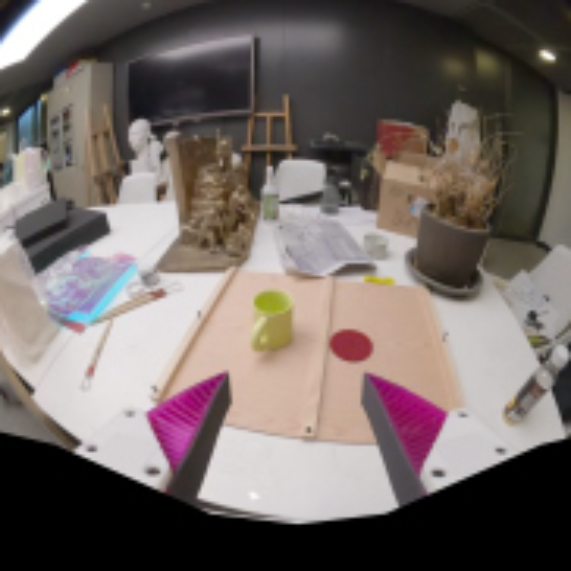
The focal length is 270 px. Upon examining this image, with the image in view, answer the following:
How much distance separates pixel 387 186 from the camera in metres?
0.953

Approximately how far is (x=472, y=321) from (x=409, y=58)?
2637mm

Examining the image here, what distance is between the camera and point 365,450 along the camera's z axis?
1.197 ft

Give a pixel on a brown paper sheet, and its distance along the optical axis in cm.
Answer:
(287, 365), 51.6 cm

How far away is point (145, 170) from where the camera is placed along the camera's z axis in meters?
2.232

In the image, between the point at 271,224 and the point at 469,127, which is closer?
the point at 271,224

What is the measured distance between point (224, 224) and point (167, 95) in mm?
2359

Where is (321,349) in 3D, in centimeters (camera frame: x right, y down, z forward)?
(7.0, 12.7, 52.7)

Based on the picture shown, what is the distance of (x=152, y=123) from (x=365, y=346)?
2946 mm

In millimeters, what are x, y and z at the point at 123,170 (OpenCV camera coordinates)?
(-1909, -1303, 2577)

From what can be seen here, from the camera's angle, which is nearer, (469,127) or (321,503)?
(321,503)

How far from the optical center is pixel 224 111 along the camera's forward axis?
2179 millimetres

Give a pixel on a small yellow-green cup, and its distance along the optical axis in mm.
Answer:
[274,318], 498 mm

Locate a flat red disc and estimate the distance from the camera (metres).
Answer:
[352, 343], 0.556 metres

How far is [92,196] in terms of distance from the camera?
2296 mm

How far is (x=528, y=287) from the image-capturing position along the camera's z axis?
110.2 centimetres

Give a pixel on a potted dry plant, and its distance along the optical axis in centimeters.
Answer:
[450,233], 61.2 centimeters

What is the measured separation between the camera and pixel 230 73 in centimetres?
194.7

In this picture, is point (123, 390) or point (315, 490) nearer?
point (315, 490)

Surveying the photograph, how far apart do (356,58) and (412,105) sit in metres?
0.720

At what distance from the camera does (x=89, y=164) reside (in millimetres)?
2069

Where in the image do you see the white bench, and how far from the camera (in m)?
[481, 396], 0.411 m
